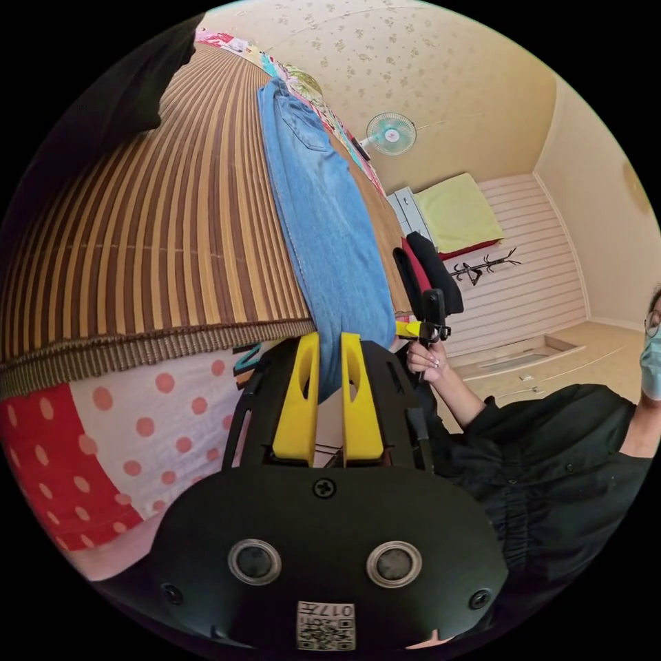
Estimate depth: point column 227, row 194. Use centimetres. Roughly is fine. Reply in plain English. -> Seen from the camera, point column 227, row 194 lies at a depth of 12 centimetres.
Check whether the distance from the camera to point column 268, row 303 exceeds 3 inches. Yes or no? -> yes
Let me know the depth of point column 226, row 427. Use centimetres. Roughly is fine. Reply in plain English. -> The depth of point column 226, row 427 is 11 centimetres.
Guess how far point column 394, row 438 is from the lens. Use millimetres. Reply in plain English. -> The camera sees point column 394, row 438 at a depth of 66 millimetres.
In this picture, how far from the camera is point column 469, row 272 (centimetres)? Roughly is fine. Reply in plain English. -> From where the picture was taken, point column 469, row 272 is about 216 centimetres away.
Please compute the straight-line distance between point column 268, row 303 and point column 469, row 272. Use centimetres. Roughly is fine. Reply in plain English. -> distance from point column 268, row 303 to point column 469, row 272 is roughly 289 centimetres
